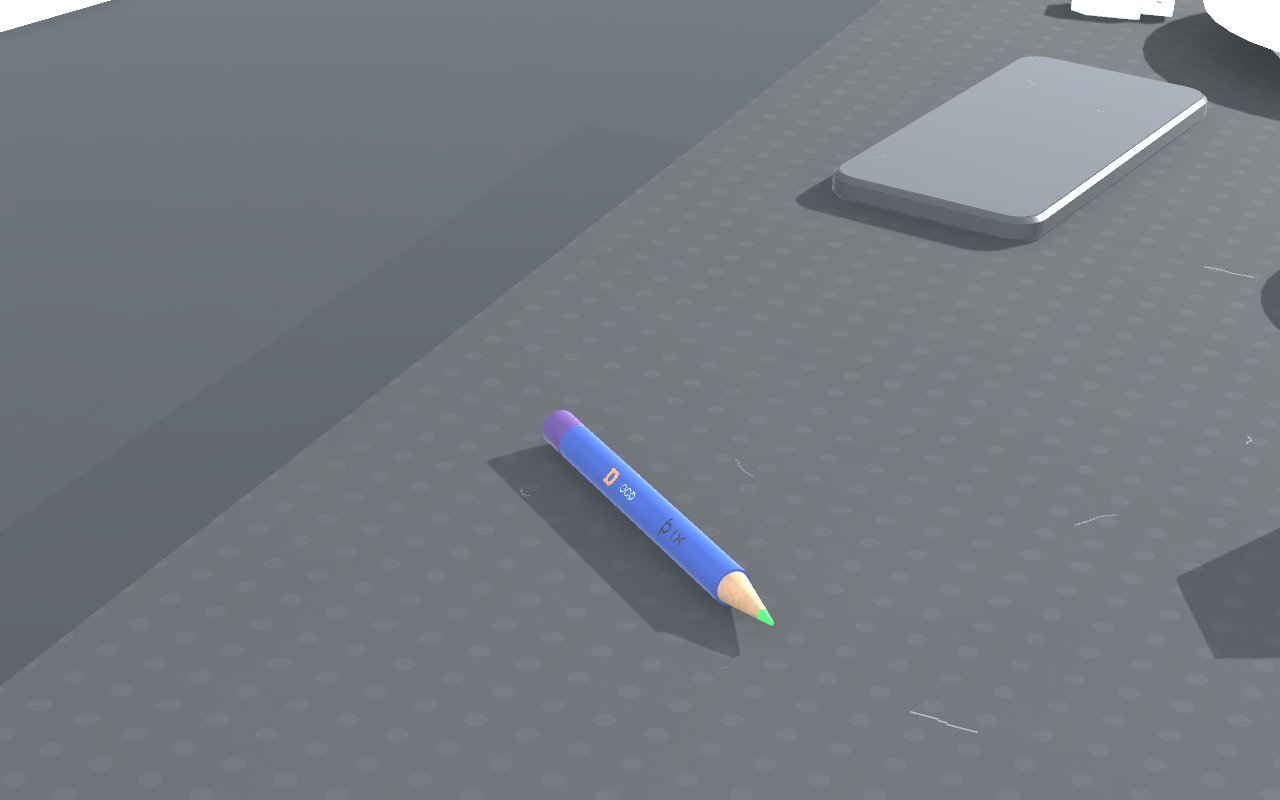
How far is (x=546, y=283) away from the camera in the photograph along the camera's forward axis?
719mm

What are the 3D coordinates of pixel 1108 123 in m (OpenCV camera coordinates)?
(0.156, -0.092, 0.828)

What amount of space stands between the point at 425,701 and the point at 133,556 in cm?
192.5

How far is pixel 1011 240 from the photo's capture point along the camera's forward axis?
75.4 centimetres

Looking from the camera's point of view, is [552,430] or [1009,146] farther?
[1009,146]

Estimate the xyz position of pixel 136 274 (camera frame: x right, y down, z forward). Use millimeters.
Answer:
(-608, -151, 2997)

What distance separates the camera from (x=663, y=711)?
0.521 metres

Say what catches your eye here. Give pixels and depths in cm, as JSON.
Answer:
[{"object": "pen", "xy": [654, 515], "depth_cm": 58.0}]

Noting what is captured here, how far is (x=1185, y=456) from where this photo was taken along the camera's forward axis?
0.631 metres

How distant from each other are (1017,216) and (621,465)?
0.206 m

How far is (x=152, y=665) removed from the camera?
53.2 centimetres

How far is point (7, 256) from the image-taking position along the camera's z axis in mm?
3037

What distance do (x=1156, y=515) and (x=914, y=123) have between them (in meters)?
0.254

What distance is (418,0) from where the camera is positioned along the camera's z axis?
4.005m

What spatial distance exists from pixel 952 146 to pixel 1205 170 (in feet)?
0.278

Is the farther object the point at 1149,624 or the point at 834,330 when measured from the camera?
the point at 834,330

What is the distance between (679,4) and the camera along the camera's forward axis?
158.22 inches
